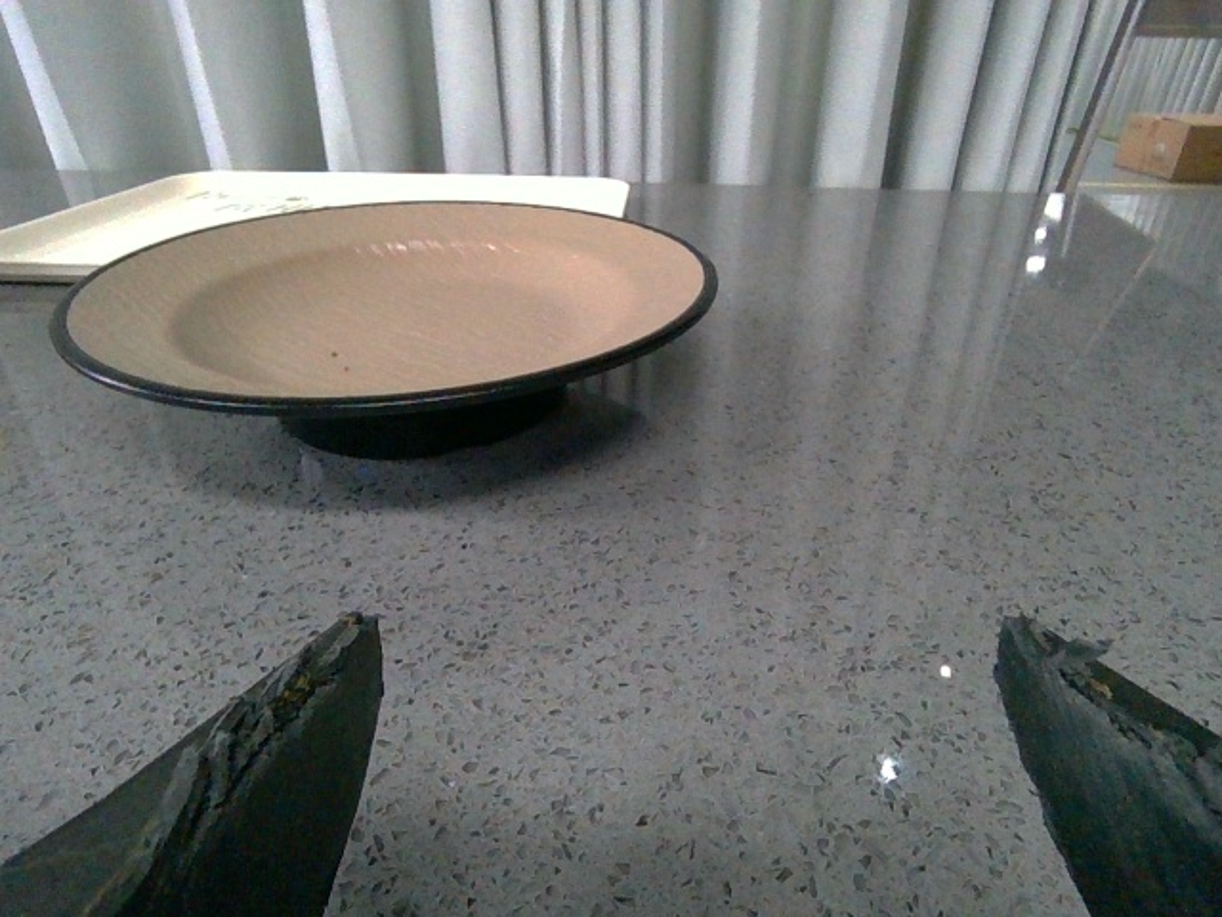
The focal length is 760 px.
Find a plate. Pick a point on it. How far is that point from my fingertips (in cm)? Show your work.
Where the fingertips would meet: at (671, 638), depth ≈ 10.0 cm
Plate: at (333, 314), depth ≈ 31.9 cm
Forward = object depth - fingertip depth = 31.9 - 10.0 = 21.9 cm
Right of the fingertips ≈ -12.5 cm
Down from the fingertips ≈ -8.7 cm
Total distance = √(forward² + right² + down²) = √(21.9² + (-12.5)² + (-8.7)²) = 26.7 cm
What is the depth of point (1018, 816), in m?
0.144
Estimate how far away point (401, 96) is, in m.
0.690
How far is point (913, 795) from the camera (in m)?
0.148
